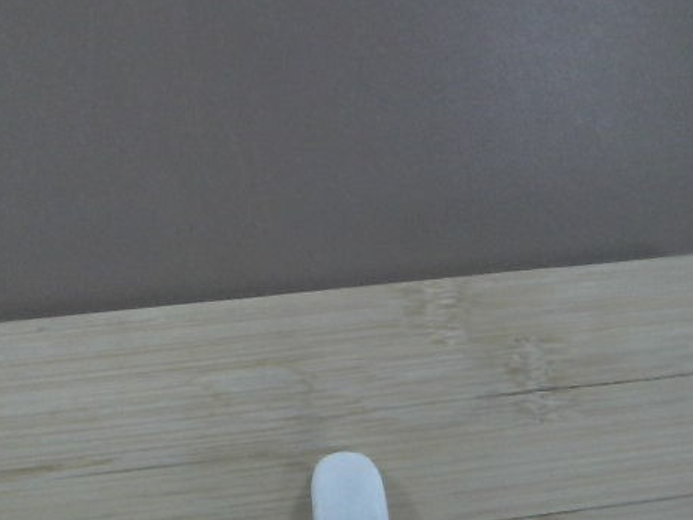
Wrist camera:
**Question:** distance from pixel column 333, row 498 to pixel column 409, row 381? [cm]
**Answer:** 3.9cm

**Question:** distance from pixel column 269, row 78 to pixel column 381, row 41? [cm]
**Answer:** 4.0cm

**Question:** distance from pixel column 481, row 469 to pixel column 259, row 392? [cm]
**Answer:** 6.0cm

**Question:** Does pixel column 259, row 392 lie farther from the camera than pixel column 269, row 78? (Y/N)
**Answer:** N

